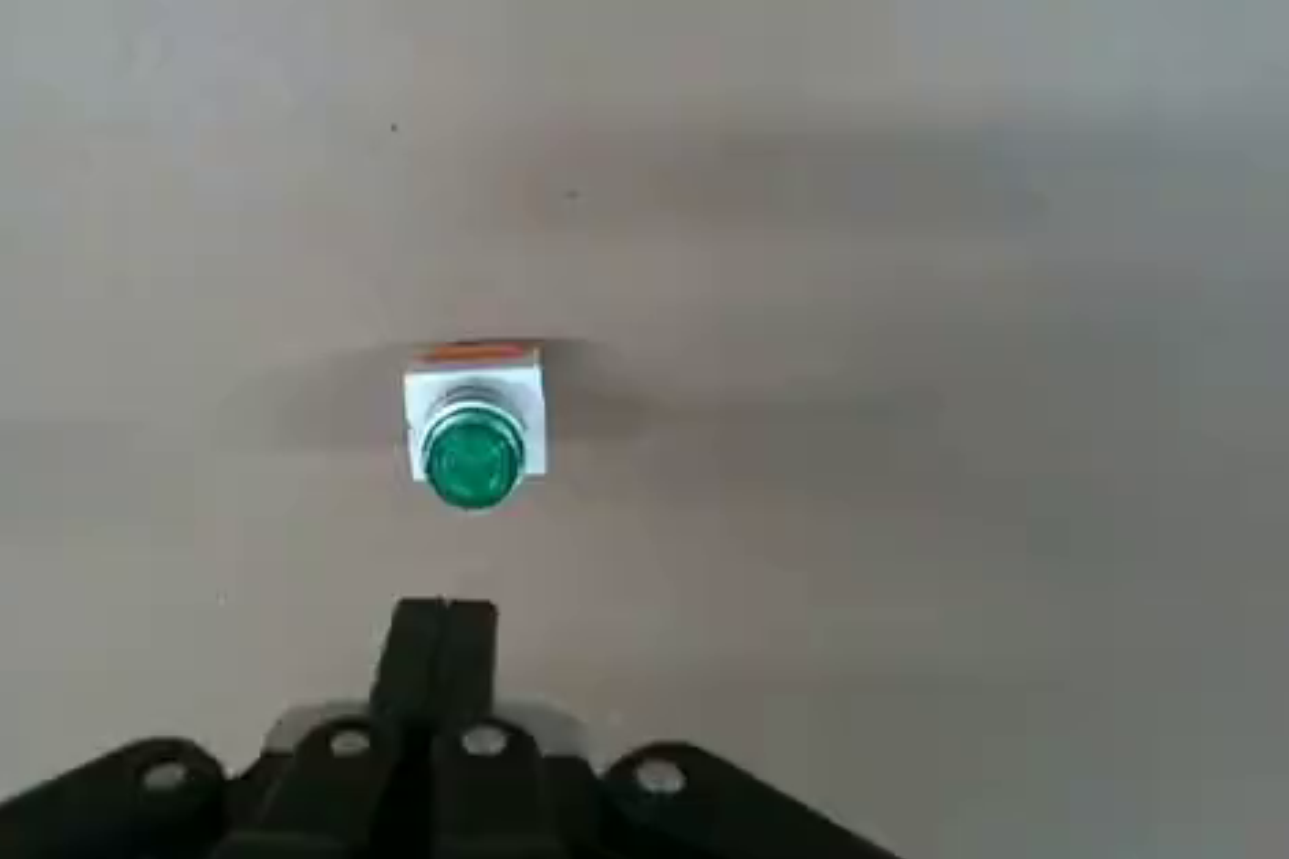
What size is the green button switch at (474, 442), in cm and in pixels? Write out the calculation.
Real size ≈ 2.5 cm
Edges: (474, 403), (474, 507)
Size in the image = 507 - 403 = 104 px
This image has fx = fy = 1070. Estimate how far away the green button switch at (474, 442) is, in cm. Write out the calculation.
Distance = focal length · real size / size in the image = 1070 · 2.5 / 104 = 25.7 cm
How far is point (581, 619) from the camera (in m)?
0.338
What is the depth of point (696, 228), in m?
0.315
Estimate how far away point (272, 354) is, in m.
0.321
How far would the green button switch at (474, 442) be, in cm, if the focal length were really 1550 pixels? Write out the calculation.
Distance = focal length · real size / size in the image = 1550 · 2.5 / 104 = 37.3 cm
